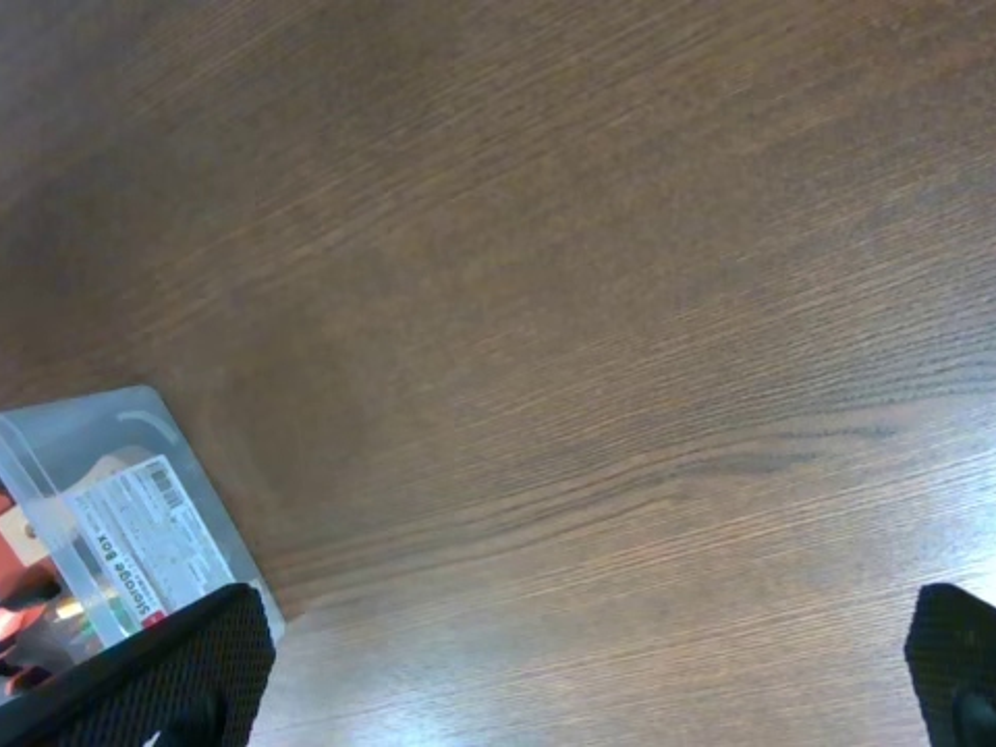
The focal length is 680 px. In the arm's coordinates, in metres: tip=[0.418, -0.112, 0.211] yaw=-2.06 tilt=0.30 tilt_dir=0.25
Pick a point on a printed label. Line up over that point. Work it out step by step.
Printed label: pixel (142, 526)
Going straight down, the gripper lands at: (683, 351)
Error right in the image: about -0.252 m
Error up in the image: about -0.087 m
Image right, in the arm's axes = (cos(yaw), sin(yaw)) = (cos(-2.06), sin(-2.06)) = (-0.470, -0.883)
Image up, in the arm's axes = (-sin(yaw), cos(yaw)) = (0.883, -0.470)
Move = error right * image right + error up * image up = -0.252 * (-0.470, -0.883) + (-0.087) * (0.883, -0.470) = (0.042, 0.263) m
Goal = tip + move = (0.418, -0.112) + (0.042, 0.263) = (0.460, 0.151) m
Length of the move = sqrt(0.042^2 + 0.263^2) = 0.266 m
Lined up to begin with (within 0.02 m)? 0.266 >= 0.02, so no
